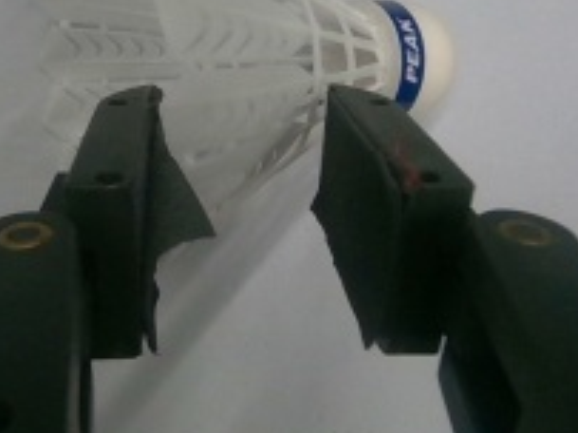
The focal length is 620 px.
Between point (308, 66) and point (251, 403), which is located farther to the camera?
point (251, 403)

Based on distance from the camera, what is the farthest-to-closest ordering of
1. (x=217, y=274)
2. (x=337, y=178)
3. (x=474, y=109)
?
(x=474, y=109)
(x=217, y=274)
(x=337, y=178)

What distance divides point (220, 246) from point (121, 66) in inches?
1.71

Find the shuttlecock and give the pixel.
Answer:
[234, 18]

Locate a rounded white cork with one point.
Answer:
(431, 58)

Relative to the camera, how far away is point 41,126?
4.78 inches

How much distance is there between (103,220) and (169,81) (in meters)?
0.04

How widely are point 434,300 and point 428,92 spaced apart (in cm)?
5.7

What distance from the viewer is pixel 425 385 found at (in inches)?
5.87

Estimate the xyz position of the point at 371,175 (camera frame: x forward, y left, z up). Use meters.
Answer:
(0.086, -0.011, 0.006)

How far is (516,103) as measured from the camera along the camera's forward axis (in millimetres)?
159

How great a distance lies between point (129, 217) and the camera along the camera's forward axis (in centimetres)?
7.4

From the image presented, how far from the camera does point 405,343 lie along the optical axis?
0.09 m

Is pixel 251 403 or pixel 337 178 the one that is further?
pixel 251 403

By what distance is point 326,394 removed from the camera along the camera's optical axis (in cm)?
14.1

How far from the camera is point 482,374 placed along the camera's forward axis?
7.4 centimetres

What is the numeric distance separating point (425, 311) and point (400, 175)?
0.062 ft

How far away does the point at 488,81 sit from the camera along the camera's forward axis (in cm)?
15.6

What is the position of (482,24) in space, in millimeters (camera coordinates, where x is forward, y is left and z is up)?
(156, -47, 48)
